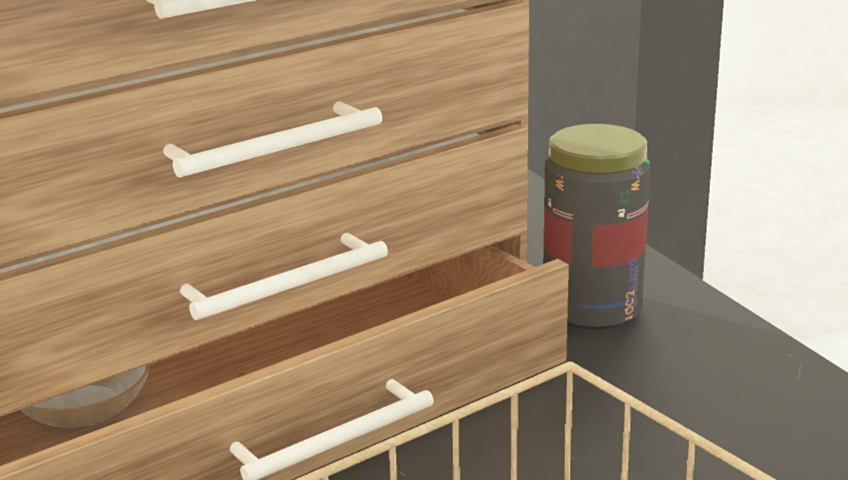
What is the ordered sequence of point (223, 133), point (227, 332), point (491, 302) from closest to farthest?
point (223, 133)
point (227, 332)
point (491, 302)

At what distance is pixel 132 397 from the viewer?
89.4 centimetres

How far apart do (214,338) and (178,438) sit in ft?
0.254

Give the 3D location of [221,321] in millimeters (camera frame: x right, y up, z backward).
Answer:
(-132, -53, -819)

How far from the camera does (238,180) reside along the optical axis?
0.792 metres

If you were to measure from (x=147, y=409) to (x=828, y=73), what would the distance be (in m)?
3.429

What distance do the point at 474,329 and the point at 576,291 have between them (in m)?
0.148

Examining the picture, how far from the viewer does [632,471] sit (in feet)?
2.790

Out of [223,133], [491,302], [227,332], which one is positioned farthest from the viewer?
[491,302]

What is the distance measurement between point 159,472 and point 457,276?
34.9cm

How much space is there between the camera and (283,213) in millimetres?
821

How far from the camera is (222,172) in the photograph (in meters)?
0.783

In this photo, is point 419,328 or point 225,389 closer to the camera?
point 225,389

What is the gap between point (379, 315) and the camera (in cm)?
104.1

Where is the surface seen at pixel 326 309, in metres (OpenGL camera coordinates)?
(-0.082, -0.058, -1.053)

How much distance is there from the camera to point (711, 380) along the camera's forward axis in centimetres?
95.4

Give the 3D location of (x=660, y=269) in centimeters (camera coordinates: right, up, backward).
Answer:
(21.2, -2.6, -112.8)

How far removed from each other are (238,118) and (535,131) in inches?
70.54

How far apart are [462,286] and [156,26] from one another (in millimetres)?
400

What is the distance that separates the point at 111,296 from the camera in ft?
2.506

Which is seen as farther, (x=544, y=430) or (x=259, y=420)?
(x=544, y=430)

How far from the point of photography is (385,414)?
2.699ft
